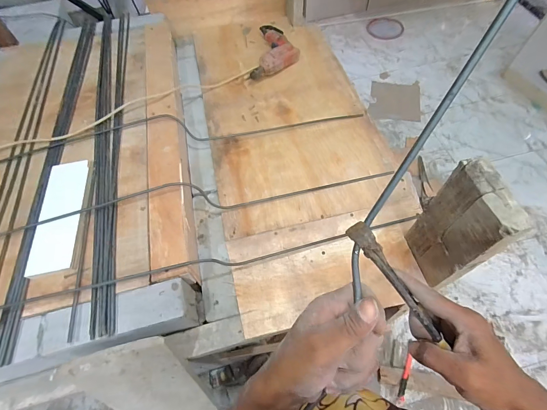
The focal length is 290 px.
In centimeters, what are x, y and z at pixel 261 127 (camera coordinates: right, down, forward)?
(-3.6, -23.9, 89.0)

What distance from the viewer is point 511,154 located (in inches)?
64.65

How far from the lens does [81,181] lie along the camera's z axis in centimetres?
67.1

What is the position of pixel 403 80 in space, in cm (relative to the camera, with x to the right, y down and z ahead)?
(92.8, -88.7, 205.7)

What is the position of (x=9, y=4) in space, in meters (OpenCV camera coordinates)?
(-1.232, -0.939, 1.349)

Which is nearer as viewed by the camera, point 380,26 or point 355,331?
point 355,331

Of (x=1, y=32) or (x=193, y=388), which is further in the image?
(x=1, y=32)

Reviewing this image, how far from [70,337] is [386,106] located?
2.041 meters

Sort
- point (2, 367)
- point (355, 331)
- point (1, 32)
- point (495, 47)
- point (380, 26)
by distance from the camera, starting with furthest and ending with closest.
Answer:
1. point (380, 26)
2. point (495, 47)
3. point (1, 32)
4. point (2, 367)
5. point (355, 331)

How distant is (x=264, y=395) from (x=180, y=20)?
4.202 feet

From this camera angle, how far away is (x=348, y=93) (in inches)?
36.72

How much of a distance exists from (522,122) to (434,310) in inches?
80.81

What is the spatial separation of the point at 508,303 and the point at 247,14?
1.672 metres

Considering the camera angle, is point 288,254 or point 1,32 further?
point 1,32

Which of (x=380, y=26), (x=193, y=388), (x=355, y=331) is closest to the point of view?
(x=355, y=331)

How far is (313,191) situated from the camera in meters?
0.756

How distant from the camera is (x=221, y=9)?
43.77 inches

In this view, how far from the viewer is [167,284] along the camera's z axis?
0.561 m

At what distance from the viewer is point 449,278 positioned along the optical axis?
0.545 metres

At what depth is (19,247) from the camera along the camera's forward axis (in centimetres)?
60.9

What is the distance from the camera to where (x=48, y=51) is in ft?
3.139

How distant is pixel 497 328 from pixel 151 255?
1.457 m

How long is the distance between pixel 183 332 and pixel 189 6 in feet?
3.719
